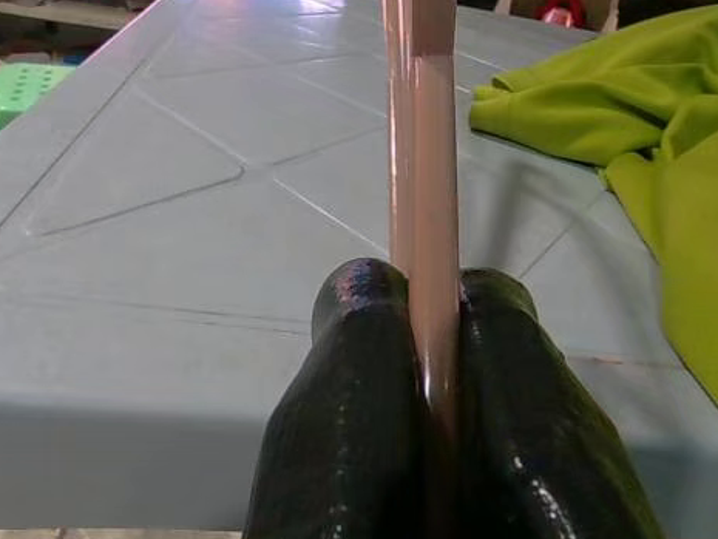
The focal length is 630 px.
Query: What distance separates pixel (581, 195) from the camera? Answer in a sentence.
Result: Pixel (581, 195) appears at a camera distance of 291 mm.
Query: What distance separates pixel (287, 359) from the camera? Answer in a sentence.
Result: Pixel (287, 359) appears at a camera distance of 148 mm.
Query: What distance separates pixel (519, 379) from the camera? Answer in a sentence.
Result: Pixel (519, 379) appears at a camera distance of 66 mm.
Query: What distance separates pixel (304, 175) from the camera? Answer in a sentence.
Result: Pixel (304, 175) appears at a camera distance of 242 mm.
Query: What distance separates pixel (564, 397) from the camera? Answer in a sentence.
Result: Pixel (564, 397) appears at a camera distance of 64 mm.
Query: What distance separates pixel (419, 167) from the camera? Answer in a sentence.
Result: Pixel (419, 167) appears at a camera distance of 90 mm.
